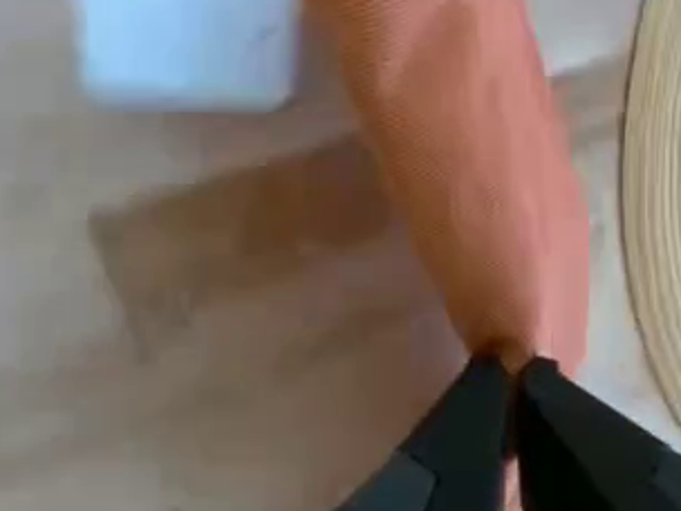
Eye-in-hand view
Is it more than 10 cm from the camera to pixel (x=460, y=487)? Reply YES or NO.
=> NO
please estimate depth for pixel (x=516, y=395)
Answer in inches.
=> 3.6 in
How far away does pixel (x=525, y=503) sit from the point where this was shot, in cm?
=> 9.2 cm
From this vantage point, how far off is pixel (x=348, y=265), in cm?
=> 22.0 cm
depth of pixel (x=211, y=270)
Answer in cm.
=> 20.8 cm
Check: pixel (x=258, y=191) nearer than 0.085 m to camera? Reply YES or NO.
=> NO
